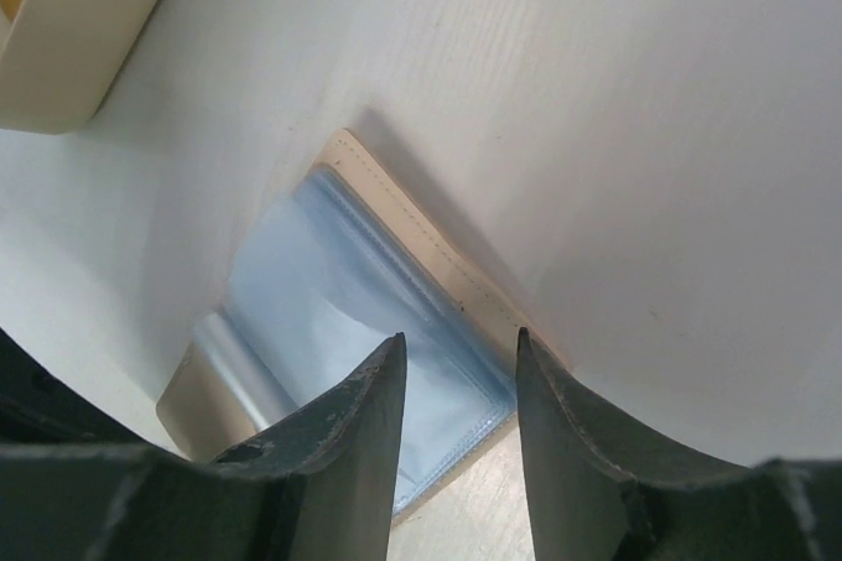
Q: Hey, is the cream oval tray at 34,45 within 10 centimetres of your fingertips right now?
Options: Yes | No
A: No
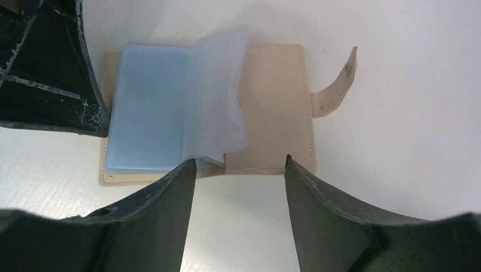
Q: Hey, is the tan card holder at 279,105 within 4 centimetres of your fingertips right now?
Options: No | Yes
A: No
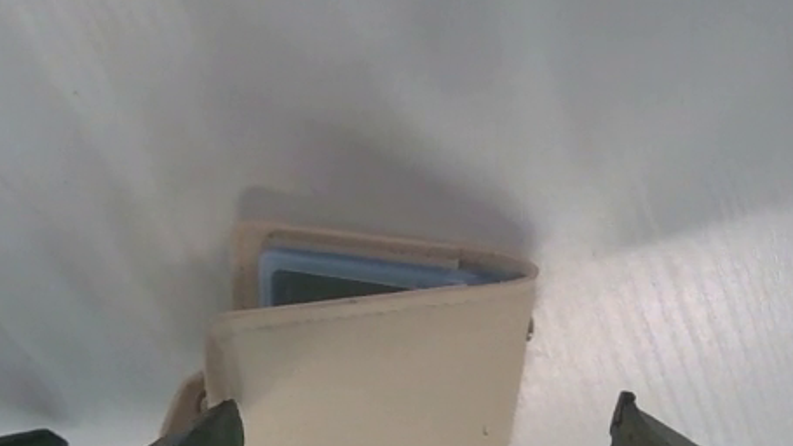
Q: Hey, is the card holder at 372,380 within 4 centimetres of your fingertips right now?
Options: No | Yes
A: Yes
